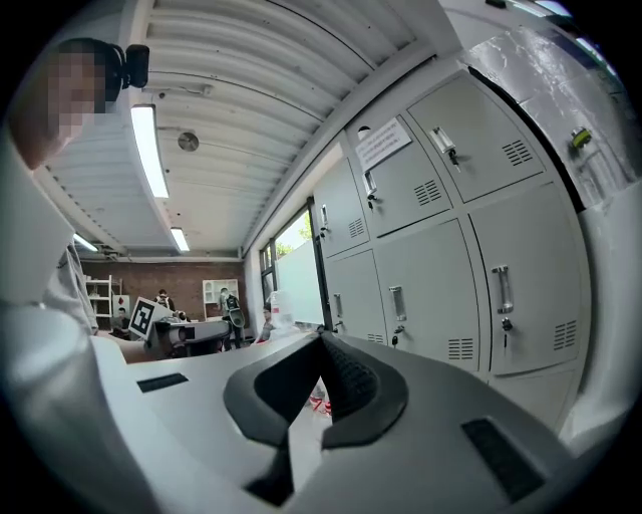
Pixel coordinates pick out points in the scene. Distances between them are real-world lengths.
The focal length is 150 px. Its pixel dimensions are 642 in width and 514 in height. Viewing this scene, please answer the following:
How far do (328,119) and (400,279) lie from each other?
1690mm

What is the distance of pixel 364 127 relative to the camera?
57.6 centimetres

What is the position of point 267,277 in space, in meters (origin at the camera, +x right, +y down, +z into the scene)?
(-1.430, 0.460, 3.807)

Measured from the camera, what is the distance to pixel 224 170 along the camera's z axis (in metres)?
1.632

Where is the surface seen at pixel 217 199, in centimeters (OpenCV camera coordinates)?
(-175.5, -101.4, 214.3)

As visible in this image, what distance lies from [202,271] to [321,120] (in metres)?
4.797

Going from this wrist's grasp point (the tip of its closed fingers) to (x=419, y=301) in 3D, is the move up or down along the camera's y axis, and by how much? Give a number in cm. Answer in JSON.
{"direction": "down", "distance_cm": 6.9}

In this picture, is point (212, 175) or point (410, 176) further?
point (212, 175)

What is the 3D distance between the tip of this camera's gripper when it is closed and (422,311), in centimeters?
41.9

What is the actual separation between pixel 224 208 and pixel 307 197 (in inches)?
63.33

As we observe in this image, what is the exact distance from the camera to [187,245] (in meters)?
2.738

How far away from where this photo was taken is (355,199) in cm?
59.9

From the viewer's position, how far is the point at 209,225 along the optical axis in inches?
111.47

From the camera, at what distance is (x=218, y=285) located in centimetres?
400.5

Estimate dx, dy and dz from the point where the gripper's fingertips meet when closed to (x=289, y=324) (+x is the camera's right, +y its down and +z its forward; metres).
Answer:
(-0.378, 0.706, 1.571)

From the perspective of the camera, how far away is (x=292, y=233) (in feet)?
9.062

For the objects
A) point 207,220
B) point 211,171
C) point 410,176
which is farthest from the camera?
point 207,220

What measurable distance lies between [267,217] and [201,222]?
1.482 m

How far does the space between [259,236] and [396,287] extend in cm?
346.0

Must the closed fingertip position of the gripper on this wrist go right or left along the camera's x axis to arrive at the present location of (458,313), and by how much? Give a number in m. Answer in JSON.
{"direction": "right", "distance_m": 0.364}

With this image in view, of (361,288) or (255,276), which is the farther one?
(255,276)

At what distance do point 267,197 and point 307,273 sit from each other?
1498 millimetres

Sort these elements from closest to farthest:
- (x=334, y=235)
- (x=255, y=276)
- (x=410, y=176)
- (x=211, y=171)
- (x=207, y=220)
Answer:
(x=410, y=176)
(x=334, y=235)
(x=211, y=171)
(x=207, y=220)
(x=255, y=276)

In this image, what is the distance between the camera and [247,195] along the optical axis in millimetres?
2266

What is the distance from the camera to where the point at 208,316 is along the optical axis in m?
3.683

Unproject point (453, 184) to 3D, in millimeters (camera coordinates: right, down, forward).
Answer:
(363, -209, 315)

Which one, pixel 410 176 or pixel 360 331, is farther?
pixel 360 331
